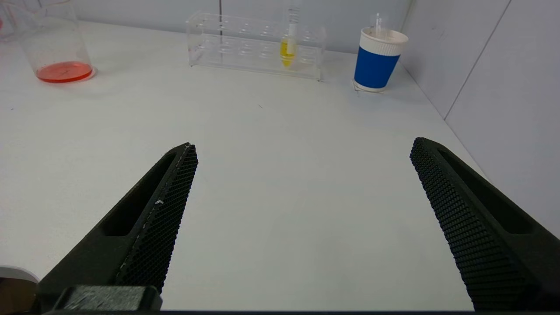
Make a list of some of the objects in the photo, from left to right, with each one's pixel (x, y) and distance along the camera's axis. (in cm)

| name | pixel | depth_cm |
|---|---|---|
| clear plastic beaker | [47, 32] | 37.1 |
| yellow liquid test tube | [287, 54] | 50.0 |
| blue paper cup | [377, 58] | 45.8 |
| clear plastic tube | [378, 23] | 48.7 |

